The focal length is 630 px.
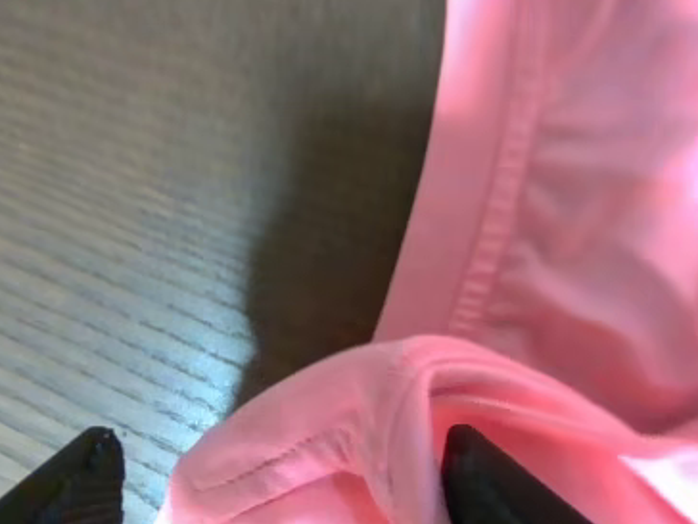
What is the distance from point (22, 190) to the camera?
0.143 meters

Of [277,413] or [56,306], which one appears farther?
[56,306]

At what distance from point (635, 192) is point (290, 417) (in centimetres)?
8.3

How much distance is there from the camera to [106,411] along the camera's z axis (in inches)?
5.79

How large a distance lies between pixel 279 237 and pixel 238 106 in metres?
0.031

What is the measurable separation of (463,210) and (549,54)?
0.037m

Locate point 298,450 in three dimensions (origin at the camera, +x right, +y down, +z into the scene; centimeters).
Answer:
(-0.9, 3.4, 11.3)

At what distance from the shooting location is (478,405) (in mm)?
118

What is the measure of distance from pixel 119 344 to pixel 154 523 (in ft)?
0.146

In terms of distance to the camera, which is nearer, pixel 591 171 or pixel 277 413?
pixel 277 413

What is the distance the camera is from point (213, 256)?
0.142 m

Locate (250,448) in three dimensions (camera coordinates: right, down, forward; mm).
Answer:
(-18, 34, 114)

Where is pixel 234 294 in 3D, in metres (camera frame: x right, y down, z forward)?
(-0.027, 0.007, 0.142)

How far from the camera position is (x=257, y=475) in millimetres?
114

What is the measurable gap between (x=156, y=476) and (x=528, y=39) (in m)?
0.130

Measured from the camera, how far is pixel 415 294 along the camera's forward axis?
138 millimetres

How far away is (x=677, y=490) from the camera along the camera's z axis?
0.136m

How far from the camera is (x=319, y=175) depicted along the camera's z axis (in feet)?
0.454

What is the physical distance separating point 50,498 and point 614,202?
0.117 m

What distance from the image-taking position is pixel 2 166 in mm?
142
